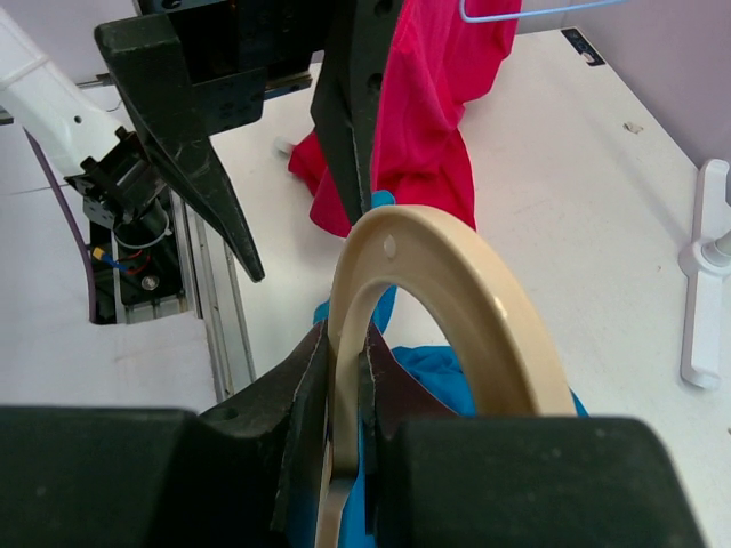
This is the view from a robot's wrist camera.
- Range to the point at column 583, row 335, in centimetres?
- Depth: 53.0 cm.
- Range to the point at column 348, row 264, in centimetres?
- Depth: 11.2 cm.
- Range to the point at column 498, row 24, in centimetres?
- Depth: 58.8 cm.
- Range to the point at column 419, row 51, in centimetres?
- Depth: 37.2 cm.
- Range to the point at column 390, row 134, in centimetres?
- Depth: 46.0 cm.
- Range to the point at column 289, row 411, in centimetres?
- Depth: 7.5 cm.
